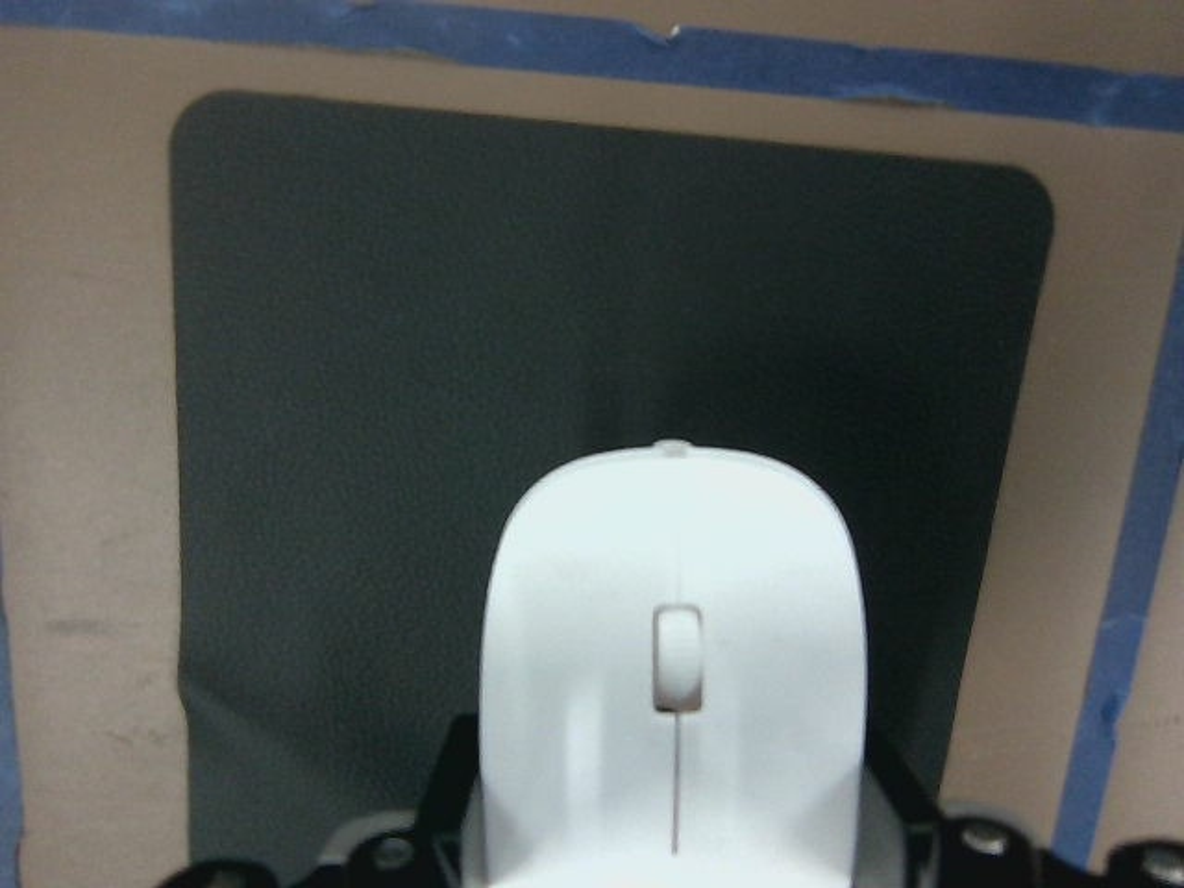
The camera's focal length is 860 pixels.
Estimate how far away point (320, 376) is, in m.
0.17
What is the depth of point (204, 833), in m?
0.19
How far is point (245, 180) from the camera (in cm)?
15.7
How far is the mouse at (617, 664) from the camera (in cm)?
13.0
